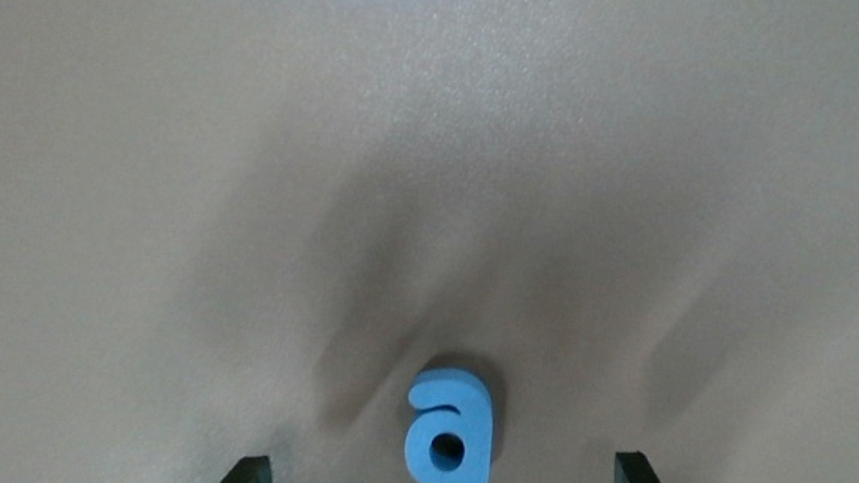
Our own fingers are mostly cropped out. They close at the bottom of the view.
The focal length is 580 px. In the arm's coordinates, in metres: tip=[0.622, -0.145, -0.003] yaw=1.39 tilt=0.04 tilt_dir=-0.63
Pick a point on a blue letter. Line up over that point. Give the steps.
Blue letter: at (451, 432)
Spot straight below the gripper: (445, 462)
Gap right in the picture ≈ 0.002 m
Gap up in the picture ≈ 0.006 m
Picture right, in the arm's axes = (cos(yaw), sin(yaw)) = (cos(1.39), sin(1.39)) = (0.180, 0.984)
Picture up, in the arm's axes = (-sin(yaw), cos(yaw)) = (-0.984, 0.180)
Move = gap right × picture right + gap up × picture up = 0.002 × (0.180, 0.984) + 0.006 × (-0.984, 0.180) = (-0.006, 0.003) m
New position = tip + move = (0.622, -0.145) + (-0.006, 0.003) = (0.616, -0.142) m
Length of the move = √((-0.006)² + 0.003²) = 0.007 m
Lined up already (within 0.02 m)? 0.007 < 0.02, so yes
